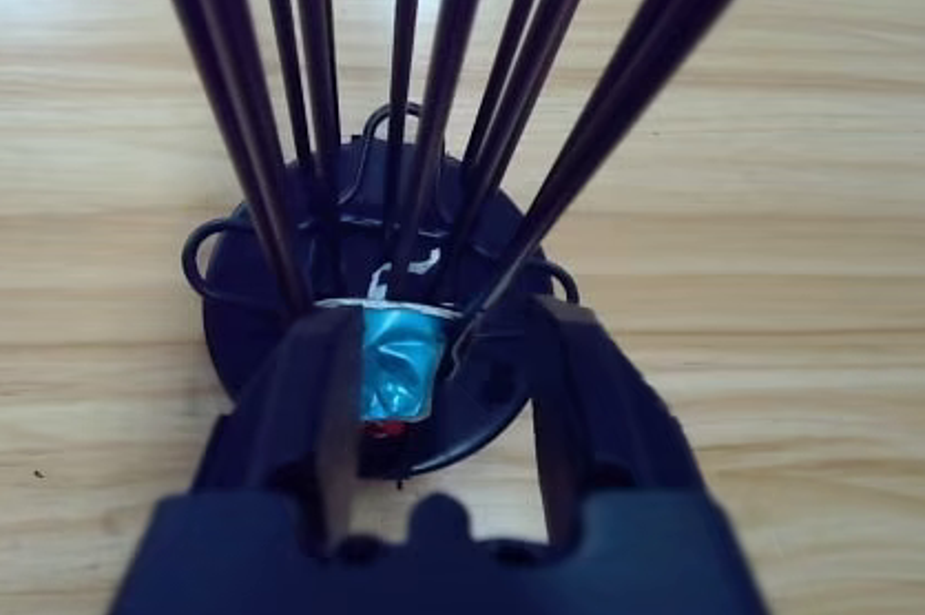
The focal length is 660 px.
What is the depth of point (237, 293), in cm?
19.7
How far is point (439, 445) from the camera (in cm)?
19.5
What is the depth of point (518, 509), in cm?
20.9
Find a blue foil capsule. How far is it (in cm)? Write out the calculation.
Pixel: (399, 366)
Opposite edges: (384, 421), (397, 305)
Apparent span = sqrt((397 - 384)^2 + (421 - 305)^2) = 117 px
Physical span: about 2.6 cm
Distance from the camera = focal length * physical span / apparent span = 660 * 2.6 / 117 = 14.7 cm
